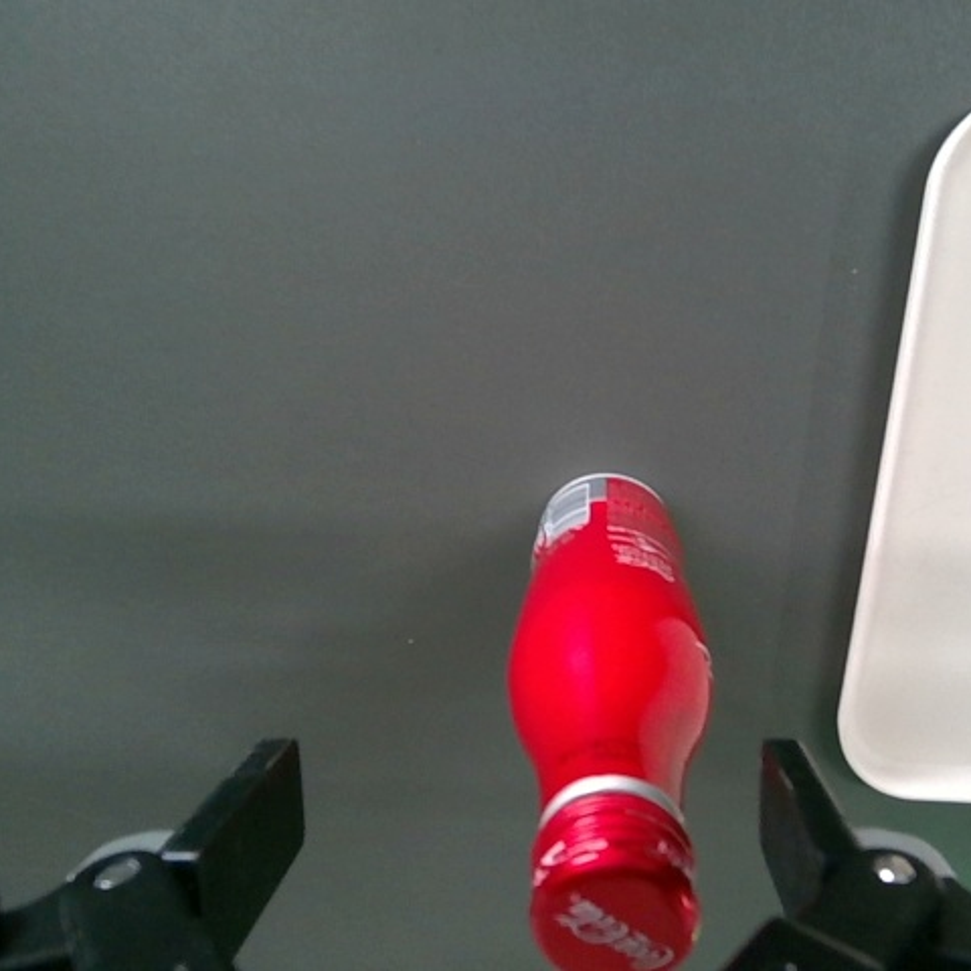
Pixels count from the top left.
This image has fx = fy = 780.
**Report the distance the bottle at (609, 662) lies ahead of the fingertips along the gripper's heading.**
Looks like 0.7 inches.

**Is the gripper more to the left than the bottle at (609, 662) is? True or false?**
true

